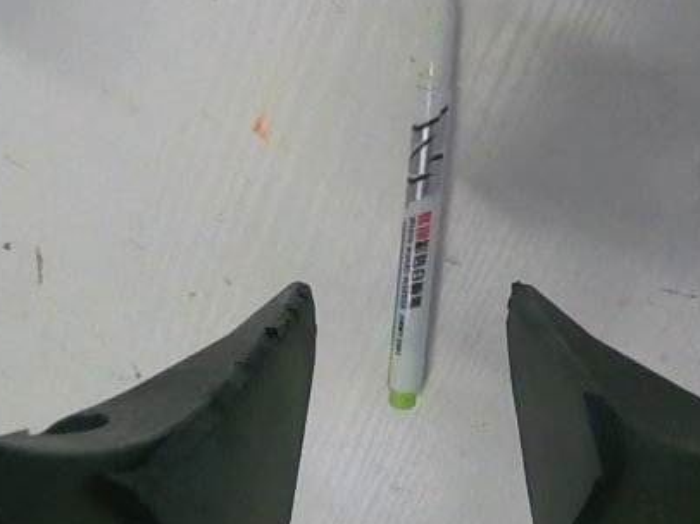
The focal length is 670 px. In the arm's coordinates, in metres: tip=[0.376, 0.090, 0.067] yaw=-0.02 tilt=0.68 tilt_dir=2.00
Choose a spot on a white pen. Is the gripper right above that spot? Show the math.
White pen: at (421, 231)
Spot straight below the gripper: (470, 234)
Gap right in the image ≈ -0.014 m
Gap up in the image ≈ 0.000 m
Image right, in the arm's axes = (cos(yaw), sin(yaw)) = (cos(-0.02), sin(-0.02)) = (1.000, -0.020)
Image up, in the arm's axes = (-sin(yaw), cos(yaw)) = (0.020, 1.000)
Move = gap right × image right + gap up × image up = -0.014 × (1.000, -0.020) + 0.000 × (0.020, 1.000) = (-0.014, 0.000) m
Goal = tip + move = (0.376, 0.090) + (-0.014, 0.000) = (0.362, 0.090) m
Distance to move = √((-0.014)² + 0.000²) = 0.014 m
Lined up (within 0.02 m)? 0.014 < 0.02, so yes
